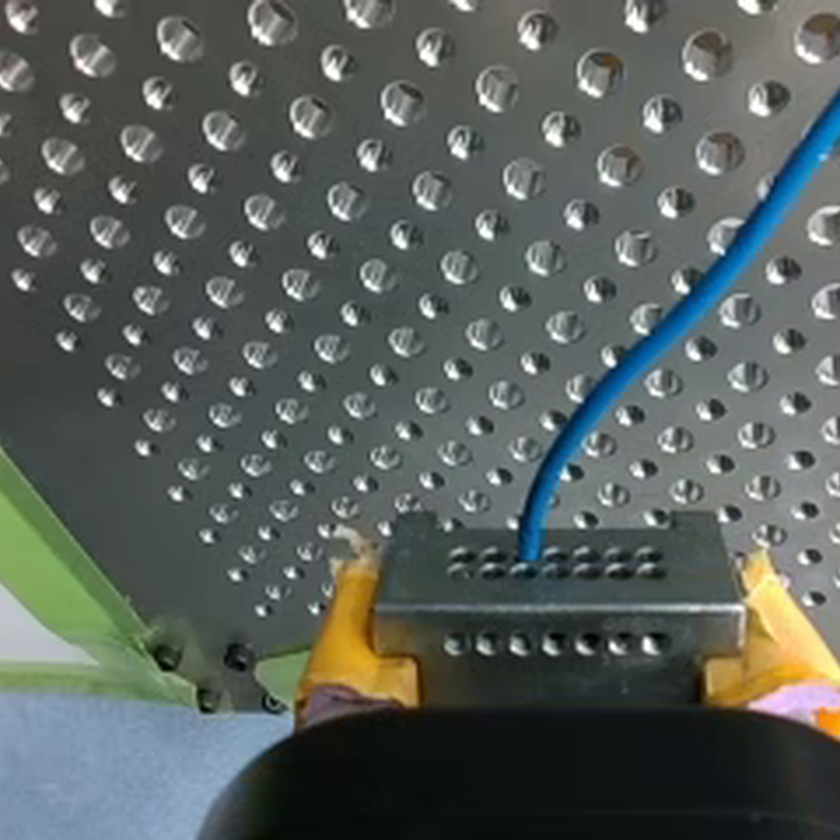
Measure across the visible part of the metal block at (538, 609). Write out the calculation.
Actual size ≈ 3.9 cm
Endpoints: (376, 609), (743, 609)
Size in the image = 743 - 376 = 367 px
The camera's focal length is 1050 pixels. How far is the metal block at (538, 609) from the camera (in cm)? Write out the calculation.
Depth = focal length * actual size / size in the image = 1050 * 3.9 / 367 = 11.2 cm
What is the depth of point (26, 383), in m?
0.29
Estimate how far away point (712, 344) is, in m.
0.25
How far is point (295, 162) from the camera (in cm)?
22.9
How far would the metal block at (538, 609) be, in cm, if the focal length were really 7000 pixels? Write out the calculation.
Depth = focal length * actual size / size in the image = 7000 * 3.9 / 367 = 74.4 cm
